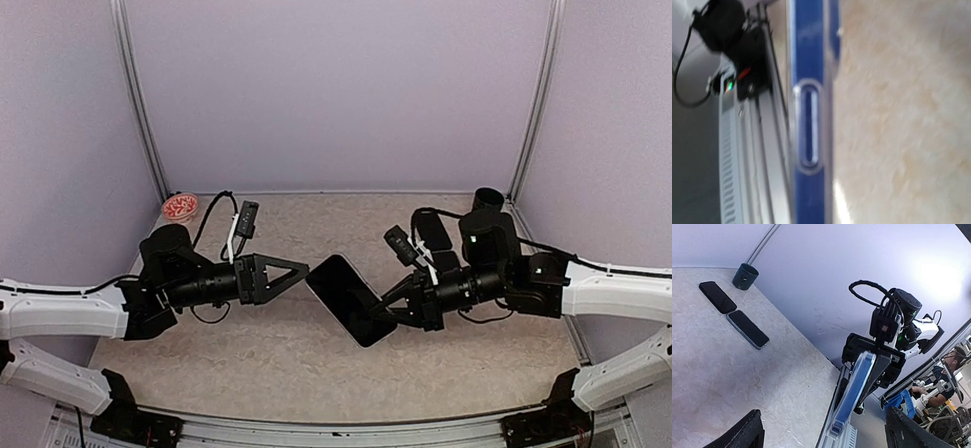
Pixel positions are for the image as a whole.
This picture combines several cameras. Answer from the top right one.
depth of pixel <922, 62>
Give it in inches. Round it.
Maybe 15 in.

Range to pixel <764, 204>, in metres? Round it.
Somewhere near 0.37 m.

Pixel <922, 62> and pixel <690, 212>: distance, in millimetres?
It comes to 408 mm.

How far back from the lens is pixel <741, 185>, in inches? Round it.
16 in.

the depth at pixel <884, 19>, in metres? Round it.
Depth: 0.45 m.

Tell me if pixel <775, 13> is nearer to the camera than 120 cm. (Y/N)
Y.

